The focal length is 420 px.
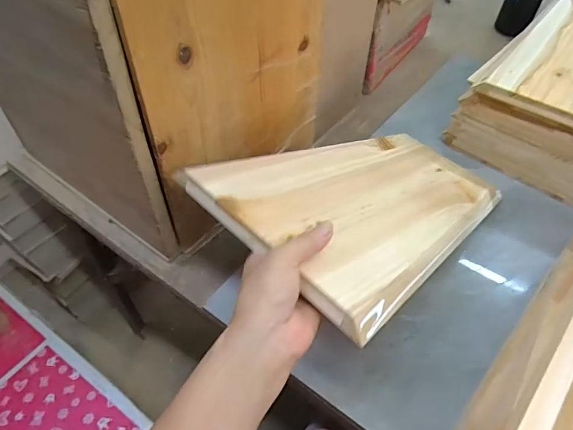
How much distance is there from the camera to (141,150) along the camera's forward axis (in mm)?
440

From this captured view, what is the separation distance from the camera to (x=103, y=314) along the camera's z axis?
1206 mm

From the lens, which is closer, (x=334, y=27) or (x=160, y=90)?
(x=160, y=90)

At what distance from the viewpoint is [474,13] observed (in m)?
1.035

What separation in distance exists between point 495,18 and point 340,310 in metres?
1.002

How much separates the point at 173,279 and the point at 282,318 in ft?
0.913

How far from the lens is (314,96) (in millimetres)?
644

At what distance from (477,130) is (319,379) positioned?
0.465 metres

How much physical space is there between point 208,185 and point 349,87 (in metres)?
0.440

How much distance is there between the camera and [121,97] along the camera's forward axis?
1.279 ft

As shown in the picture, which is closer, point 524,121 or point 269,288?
point 269,288

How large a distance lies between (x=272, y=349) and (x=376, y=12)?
59.6 cm

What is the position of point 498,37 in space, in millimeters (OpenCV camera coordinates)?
(492, -411, 958)

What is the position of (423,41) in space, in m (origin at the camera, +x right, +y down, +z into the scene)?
(0.308, -0.391, 0.941)

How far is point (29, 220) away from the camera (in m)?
0.866

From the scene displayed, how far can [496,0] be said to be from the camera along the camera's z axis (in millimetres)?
1083

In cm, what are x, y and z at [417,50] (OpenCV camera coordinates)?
(28.7, -36.2, 91.6)

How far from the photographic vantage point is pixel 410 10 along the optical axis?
791 mm

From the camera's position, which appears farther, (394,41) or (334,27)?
(394,41)

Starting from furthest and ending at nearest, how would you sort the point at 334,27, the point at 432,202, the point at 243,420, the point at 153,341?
1. the point at 153,341
2. the point at 334,27
3. the point at 432,202
4. the point at 243,420

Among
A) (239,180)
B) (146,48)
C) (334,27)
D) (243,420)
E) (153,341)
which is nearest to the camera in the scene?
(243,420)

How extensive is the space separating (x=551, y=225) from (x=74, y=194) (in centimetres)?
70.6

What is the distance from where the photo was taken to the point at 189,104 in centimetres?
44.8
